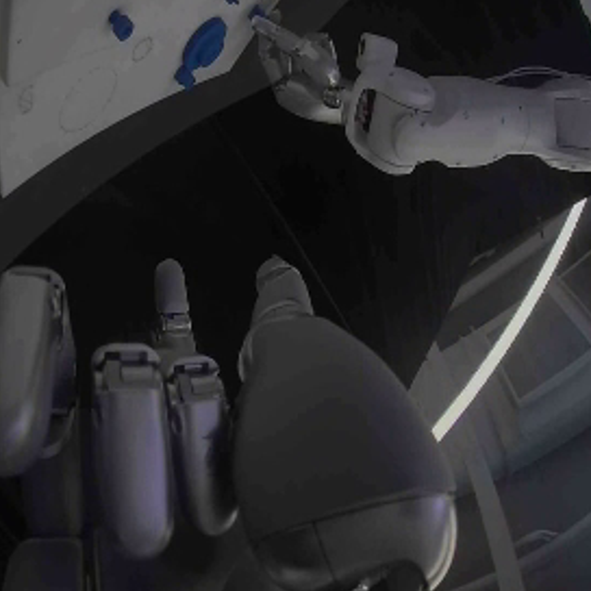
is the camera less than 27 centimeters away from the point at (87, 92)
A. No B. Yes
-> B.
Depth of the point at (90, 81) from the viewer?
A. 26.1 centimeters B. 16.5 centimeters
-> B.
Where along the depth axis is the point at (38, 148), counting from the camera?
A. 16.0 centimeters B. 36.2 centimeters C. 54.4 centimeters D. 24.0 centimeters
-> A.
What is the distance between the point at (140, 18) and the point at (38, 148), measured point to point?
A. 20.7 centimeters B. 11.3 centimeters
-> B.
